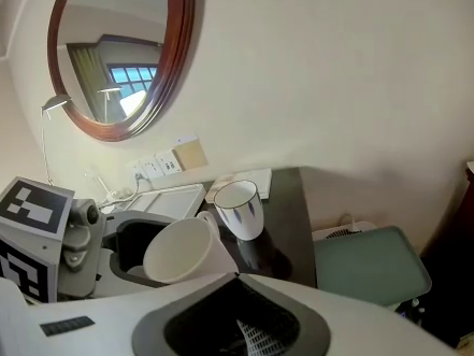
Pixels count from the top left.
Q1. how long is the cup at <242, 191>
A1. I'd put the cup at <242, 191> at 10.8 cm.

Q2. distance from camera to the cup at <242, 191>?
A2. It's 29.6 cm away.

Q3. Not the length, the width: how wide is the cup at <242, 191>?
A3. That'd be about 6.7 cm.

